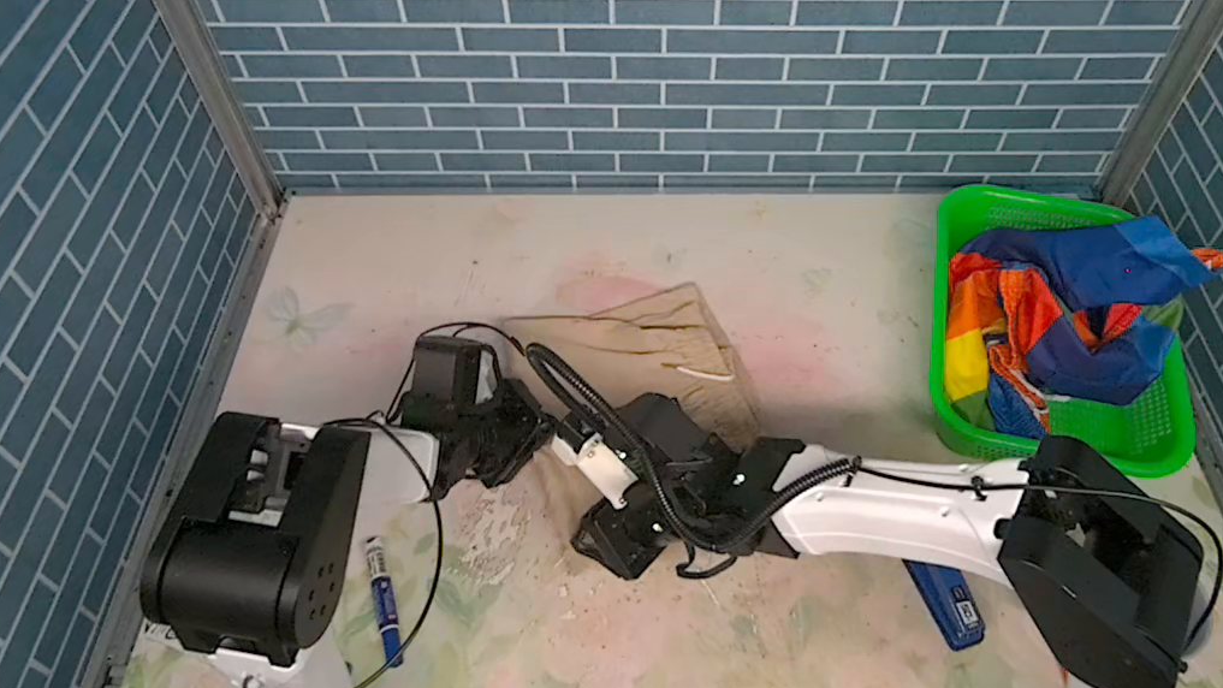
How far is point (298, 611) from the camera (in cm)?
48.6
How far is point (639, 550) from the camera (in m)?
0.774
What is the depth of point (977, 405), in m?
0.976
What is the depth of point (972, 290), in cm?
102.1
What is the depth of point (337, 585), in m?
0.535
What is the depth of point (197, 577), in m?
0.485
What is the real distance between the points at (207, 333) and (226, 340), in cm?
2.4
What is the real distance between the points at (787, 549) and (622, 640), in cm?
29.5
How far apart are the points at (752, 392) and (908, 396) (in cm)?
18.5
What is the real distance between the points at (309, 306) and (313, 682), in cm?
62.9
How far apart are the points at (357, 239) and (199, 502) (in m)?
0.716
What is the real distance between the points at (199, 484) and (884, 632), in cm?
64.0
